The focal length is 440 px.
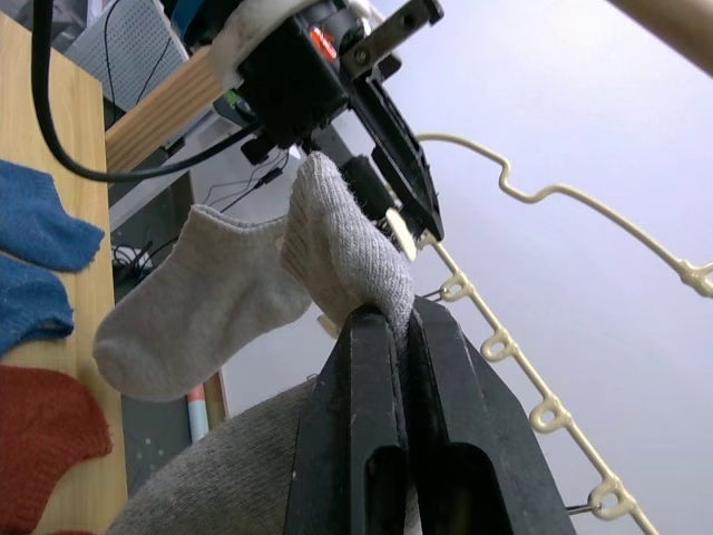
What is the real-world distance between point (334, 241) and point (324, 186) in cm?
1.6

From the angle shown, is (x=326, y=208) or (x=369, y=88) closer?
(x=326, y=208)

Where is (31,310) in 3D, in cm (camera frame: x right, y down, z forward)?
(-21.7, 3.1, 28.8)

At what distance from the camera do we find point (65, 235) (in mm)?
353

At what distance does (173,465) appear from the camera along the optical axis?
3.50 inches

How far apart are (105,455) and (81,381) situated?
53 millimetres

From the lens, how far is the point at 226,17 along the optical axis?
0.509ft

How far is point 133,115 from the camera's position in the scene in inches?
18.83

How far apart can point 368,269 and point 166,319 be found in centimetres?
22.1

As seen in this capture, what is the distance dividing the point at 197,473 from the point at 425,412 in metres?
0.049

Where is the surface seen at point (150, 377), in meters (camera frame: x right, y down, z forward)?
(-0.134, 0.074, 0.283)

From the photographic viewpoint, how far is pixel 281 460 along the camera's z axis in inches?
3.36

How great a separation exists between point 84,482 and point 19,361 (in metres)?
0.086

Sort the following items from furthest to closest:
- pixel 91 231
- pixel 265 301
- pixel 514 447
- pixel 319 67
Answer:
pixel 91 231 > pixel 265 301 > pixel 319 67 > pixel 514 447

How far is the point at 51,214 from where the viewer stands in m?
0.352

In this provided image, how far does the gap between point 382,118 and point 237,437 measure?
0.393ft

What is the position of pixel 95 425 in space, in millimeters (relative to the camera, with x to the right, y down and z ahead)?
(-174, 108, 288)

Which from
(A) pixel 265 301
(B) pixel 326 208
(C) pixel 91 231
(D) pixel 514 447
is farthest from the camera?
(C) pixel 91 231

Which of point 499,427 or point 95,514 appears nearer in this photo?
point 499,427

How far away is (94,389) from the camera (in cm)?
30.5

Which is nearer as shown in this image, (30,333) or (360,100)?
(360,100)

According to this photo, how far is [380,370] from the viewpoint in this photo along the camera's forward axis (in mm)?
69

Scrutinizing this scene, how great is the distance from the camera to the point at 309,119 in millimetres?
157
